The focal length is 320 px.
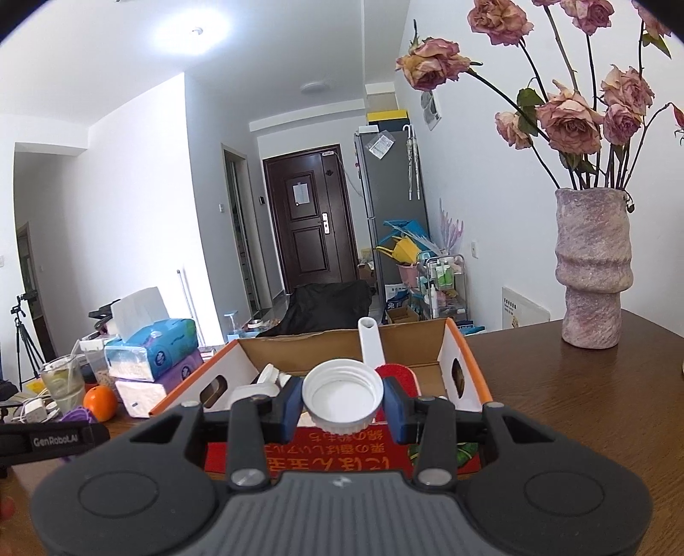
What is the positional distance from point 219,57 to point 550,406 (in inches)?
127.82

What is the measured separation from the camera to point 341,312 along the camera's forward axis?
1.665m

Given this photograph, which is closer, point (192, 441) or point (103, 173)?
point (192, 441)

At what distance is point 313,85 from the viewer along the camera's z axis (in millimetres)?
3112

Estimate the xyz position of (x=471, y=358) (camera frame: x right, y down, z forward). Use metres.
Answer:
(0.128, 0.050, 0.299)

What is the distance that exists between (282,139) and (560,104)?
15.508 ft

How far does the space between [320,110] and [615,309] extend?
452.7cm

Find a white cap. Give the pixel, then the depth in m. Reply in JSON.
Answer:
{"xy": [342, 396], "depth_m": 0.139}

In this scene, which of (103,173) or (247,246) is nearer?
(103,173)

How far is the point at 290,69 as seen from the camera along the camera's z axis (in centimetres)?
262.1

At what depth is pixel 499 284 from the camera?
140.2cm

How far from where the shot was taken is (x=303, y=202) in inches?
175.84

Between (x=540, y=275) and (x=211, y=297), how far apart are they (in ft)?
8.172

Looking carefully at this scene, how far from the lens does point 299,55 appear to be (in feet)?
7.685

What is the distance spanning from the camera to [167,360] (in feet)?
1.333

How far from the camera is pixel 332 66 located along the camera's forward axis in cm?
266.9

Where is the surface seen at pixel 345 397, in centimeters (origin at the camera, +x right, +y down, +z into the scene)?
(0.1, 3.9, 13.8)
